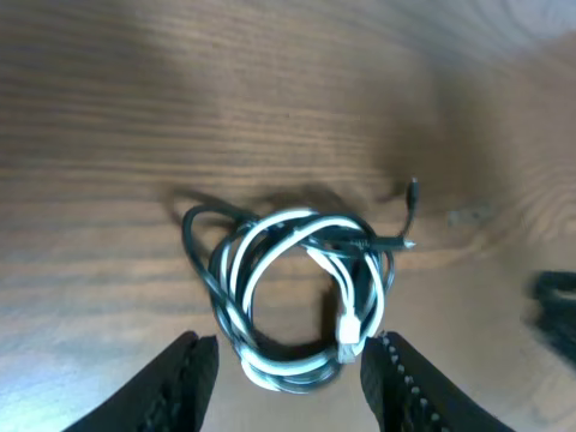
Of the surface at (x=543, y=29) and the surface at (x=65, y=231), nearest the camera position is the surface at (x=65, y=231).
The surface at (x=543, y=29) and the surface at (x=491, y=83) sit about 182 millimeters from each other.
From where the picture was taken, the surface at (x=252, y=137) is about 235 millimeters away.
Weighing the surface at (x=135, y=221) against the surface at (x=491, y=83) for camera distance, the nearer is the surface at (x=135, y=221).
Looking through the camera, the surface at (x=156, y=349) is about 195 millimeters away.
